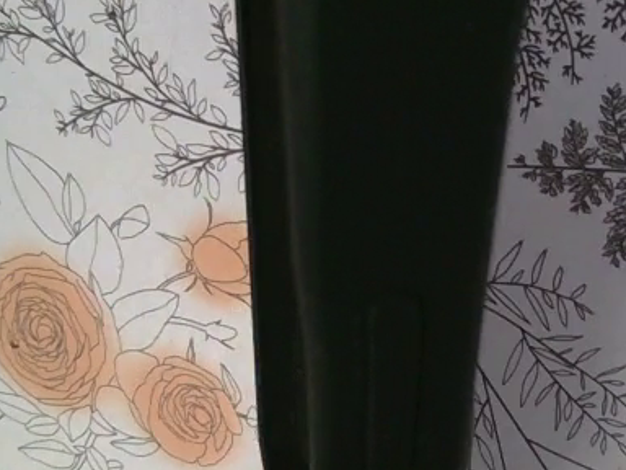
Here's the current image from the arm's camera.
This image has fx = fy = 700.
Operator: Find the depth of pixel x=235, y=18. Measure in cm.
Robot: 13.9 cm or so.
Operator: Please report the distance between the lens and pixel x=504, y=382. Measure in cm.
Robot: Approximately 13.0 cm.
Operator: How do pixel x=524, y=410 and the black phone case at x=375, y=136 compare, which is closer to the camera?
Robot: Closer: the black phone case at x=375, y=136
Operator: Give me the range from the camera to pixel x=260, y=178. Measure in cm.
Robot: Close to 14.4 cm.
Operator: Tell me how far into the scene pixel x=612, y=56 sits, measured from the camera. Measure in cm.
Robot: That's 11.2 cm.
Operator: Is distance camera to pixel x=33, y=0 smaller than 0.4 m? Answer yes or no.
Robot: yes
